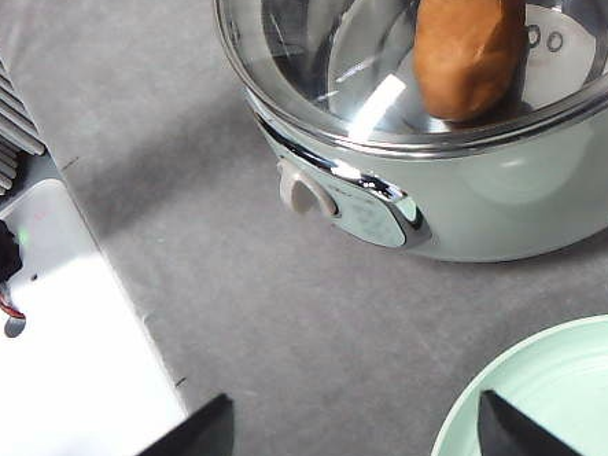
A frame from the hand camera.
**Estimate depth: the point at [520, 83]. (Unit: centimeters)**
Roughly 35.4 centimeters.

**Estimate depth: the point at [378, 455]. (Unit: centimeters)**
Roughly 33.5 centimeters.

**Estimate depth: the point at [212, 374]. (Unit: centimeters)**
Roughly 39.7 centimeters.

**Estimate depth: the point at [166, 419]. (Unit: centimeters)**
Roughly 39.6 centimeters.

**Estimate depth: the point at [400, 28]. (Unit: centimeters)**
Roughly 40.0 centimeters.

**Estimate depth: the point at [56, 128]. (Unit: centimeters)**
Roughly 54.8 centimeters.

